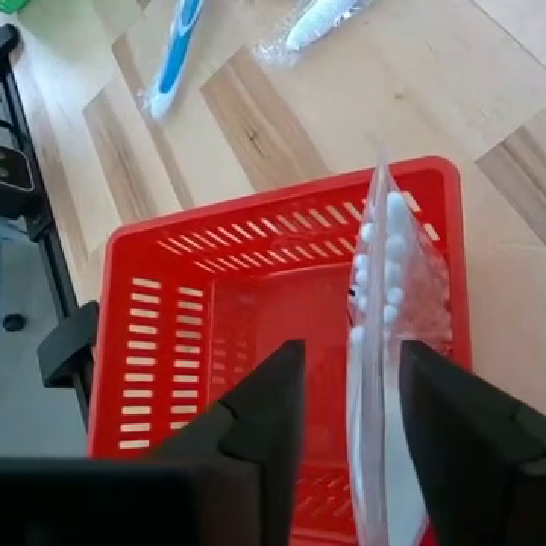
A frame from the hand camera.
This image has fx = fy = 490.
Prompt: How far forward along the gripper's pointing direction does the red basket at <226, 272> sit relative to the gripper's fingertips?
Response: About 5.2 in.

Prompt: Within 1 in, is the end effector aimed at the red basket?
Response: nope

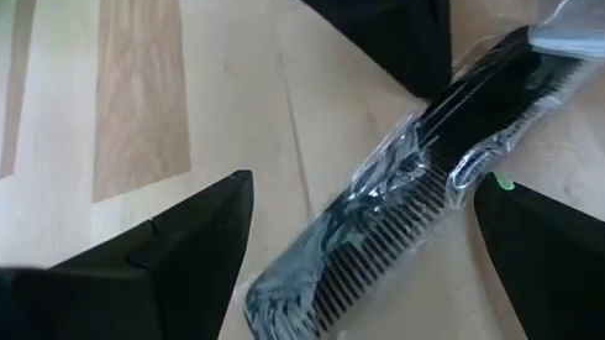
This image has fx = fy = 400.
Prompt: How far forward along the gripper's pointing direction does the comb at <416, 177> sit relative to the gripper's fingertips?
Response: About 0.4 in.

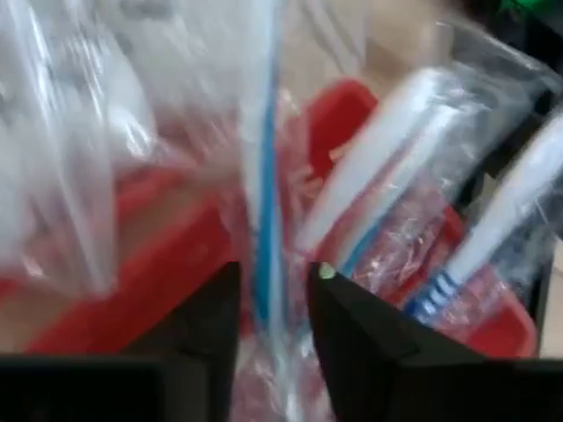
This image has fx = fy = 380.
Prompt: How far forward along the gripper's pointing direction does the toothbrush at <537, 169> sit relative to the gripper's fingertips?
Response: About 0.8 in.

